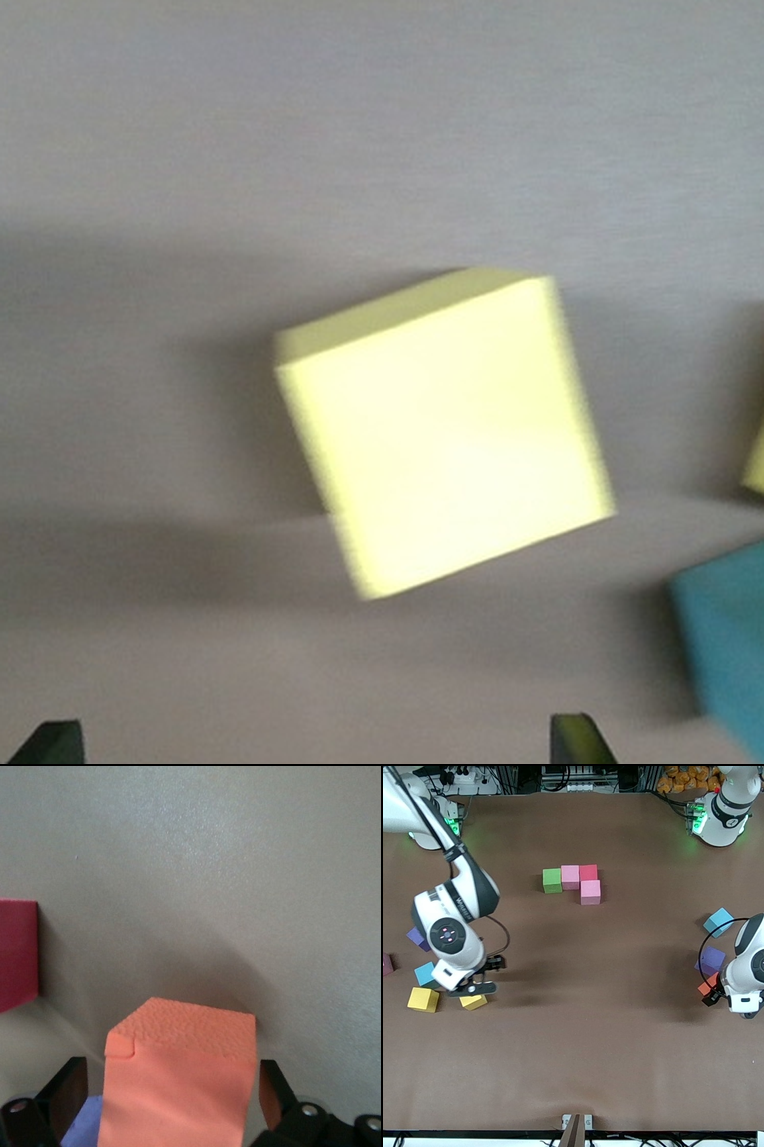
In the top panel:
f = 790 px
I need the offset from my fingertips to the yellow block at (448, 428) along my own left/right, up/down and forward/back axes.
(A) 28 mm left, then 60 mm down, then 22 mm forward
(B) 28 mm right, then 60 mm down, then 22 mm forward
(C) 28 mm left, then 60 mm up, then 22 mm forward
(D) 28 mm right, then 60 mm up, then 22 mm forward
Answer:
D
